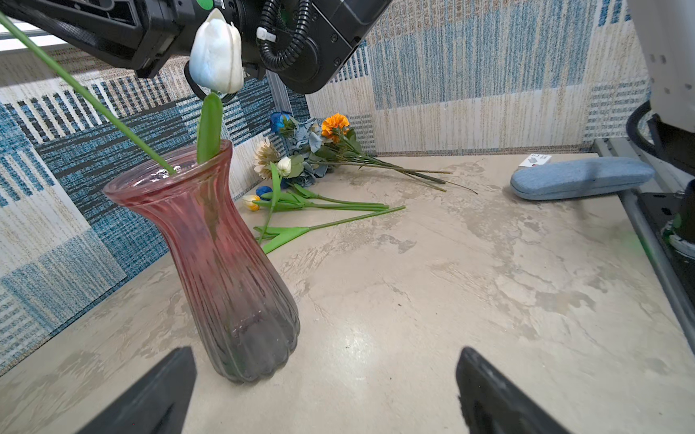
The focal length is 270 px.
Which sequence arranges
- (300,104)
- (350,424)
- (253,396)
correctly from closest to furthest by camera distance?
(350,424), (253,396), (300,104)

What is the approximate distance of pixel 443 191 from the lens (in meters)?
0.515

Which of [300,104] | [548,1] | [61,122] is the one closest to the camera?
[61,122]

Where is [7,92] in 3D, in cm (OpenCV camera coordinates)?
(-50.4, -17.3, 34.8)

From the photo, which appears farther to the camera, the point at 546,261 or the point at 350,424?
the point at 546,261

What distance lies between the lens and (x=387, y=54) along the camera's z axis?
24.93 inches

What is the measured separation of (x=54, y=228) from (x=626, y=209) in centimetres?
85.0

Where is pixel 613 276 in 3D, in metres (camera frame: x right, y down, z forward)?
(0.274, 0.057, 0.312)

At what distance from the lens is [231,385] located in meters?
0.281

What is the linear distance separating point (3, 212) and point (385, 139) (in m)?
0.756

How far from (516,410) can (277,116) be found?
2.514ft

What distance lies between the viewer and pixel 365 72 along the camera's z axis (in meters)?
0.676

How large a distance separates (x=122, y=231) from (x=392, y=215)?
0.520 meters

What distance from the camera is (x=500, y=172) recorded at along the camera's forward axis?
1.744ft

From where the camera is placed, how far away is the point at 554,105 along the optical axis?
0.557 metres

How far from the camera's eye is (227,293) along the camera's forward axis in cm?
23.3

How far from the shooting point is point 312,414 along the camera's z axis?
24.7 cm

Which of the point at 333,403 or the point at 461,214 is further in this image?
the point at 461,214

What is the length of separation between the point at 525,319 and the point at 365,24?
29.9 centimetres

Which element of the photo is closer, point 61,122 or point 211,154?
point 211,154

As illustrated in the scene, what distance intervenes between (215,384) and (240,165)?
1.828ft

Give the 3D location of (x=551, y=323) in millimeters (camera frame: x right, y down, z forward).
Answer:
(192, 94, 281)

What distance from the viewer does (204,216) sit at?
0.666 feet
